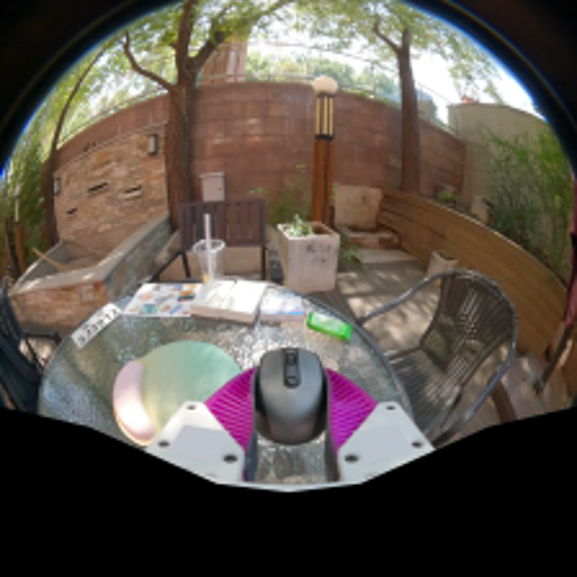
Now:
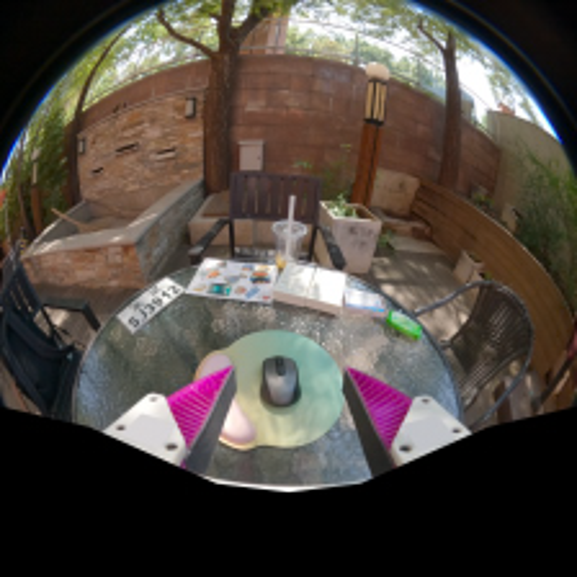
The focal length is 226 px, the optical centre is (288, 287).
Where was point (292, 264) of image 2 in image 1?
[214, 279]
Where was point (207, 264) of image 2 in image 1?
[144, 288]
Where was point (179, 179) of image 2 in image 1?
[146, 217]
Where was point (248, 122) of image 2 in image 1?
[208, 154]
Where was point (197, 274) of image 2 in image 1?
[134, 297]
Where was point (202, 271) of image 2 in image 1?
[139, 295]
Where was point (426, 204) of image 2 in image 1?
[391, 213]
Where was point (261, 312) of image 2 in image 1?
[182, 326]
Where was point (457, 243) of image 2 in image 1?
[426, 245]
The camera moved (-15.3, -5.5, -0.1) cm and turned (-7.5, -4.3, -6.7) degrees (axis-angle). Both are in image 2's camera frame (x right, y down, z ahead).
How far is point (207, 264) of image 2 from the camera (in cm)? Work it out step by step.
In image 1: (144, 288)
Lens distortion: too large to triangulate
Depth by eye ≈ 59.5 cm
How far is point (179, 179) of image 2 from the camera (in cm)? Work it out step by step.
In image 1: (146, 217)
Lens distortion: too large to triangulate
Depth by eye ≈ 265.0 cm
